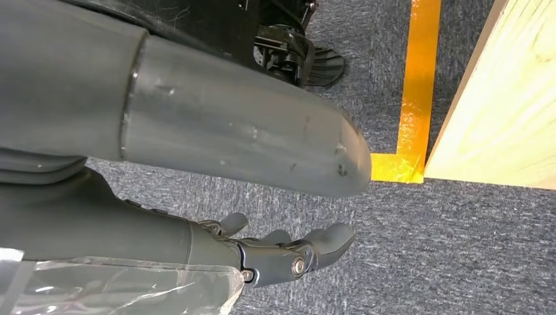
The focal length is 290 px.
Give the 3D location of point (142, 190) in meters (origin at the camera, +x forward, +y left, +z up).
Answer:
(0.838, 0.389, -0.096)

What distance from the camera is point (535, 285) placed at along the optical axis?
46.8cm

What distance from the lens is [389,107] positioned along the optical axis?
23.79 inches

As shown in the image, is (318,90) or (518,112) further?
(318,90)

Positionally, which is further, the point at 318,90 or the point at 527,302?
the point at 318,90

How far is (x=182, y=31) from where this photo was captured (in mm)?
218

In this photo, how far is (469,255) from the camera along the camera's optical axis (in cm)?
50.9

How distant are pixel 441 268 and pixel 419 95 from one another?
1.079ft

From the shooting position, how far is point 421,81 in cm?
58.4

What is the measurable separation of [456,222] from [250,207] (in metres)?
0.42

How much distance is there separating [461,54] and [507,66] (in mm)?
488

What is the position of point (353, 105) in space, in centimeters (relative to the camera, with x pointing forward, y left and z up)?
(63.6, -16.3, 11.1)

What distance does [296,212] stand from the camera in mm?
652

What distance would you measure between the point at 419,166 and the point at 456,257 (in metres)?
0.17

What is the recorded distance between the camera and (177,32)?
0.21 metres

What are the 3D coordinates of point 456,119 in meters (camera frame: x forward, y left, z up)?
(0.245, -0.150, 0.031)

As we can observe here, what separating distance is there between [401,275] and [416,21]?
512 mm

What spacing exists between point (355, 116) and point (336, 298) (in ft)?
1.24

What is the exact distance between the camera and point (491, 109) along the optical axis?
0.21 meters

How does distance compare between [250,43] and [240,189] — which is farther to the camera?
[240,189]

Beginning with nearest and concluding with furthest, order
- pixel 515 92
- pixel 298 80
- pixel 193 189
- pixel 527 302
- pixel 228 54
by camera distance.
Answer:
pixel 515 92
pixel 228 54
pixel 298 80
pixel 527 302
pixel 193 189

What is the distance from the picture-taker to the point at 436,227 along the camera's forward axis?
536 mm

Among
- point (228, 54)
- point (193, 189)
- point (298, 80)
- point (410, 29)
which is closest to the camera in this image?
point (228, 54)
